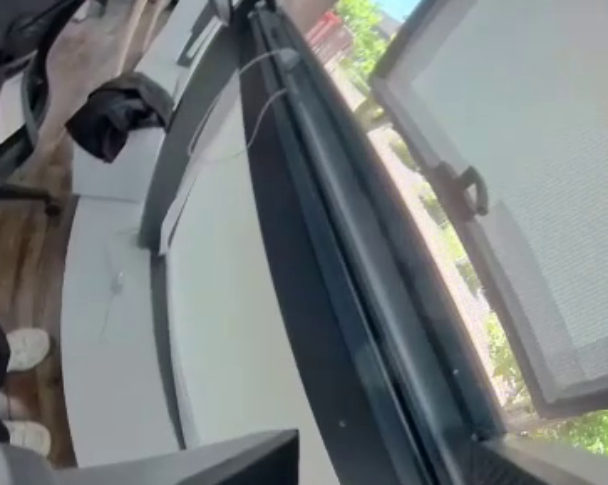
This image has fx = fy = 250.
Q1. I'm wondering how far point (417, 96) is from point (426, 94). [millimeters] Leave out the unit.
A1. 25

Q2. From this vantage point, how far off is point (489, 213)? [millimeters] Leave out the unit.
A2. 349

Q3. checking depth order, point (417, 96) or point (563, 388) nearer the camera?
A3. point (563, 388)

